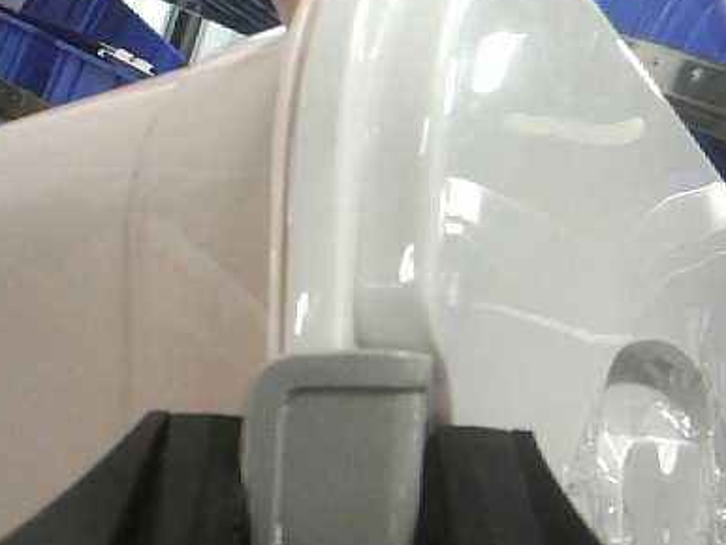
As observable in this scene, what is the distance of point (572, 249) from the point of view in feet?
0.60

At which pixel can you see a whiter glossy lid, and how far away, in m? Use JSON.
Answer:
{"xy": [527, 202], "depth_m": 0.164}

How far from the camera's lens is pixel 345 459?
0.326 ft

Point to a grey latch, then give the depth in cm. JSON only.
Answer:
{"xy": [335, 427], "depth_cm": 10.0}

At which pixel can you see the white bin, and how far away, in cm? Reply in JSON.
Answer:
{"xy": [96, 314], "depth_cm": 16.7}

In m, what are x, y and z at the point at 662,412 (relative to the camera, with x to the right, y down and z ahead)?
(0.072, 0.034, 0.229)

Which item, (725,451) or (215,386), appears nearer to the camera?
(215,386)

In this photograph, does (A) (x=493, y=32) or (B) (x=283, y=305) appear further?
(A) (x=493, y=32)

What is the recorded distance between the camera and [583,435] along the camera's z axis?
184 mm

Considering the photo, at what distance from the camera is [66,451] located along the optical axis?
175 millimetres

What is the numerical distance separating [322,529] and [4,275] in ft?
0.38

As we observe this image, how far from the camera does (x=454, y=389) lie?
0.13 m

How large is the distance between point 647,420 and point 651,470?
1.2cm

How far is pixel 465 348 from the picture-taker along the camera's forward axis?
13.5cm

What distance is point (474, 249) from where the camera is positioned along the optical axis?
14.3cm

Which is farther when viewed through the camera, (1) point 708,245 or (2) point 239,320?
(1) point 708,245

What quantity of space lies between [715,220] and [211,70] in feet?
0.51

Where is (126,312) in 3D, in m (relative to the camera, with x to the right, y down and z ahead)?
(-0.041, 0.007, 0.162)

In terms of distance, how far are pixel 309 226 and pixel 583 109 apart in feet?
0.30

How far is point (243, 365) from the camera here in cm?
14.0
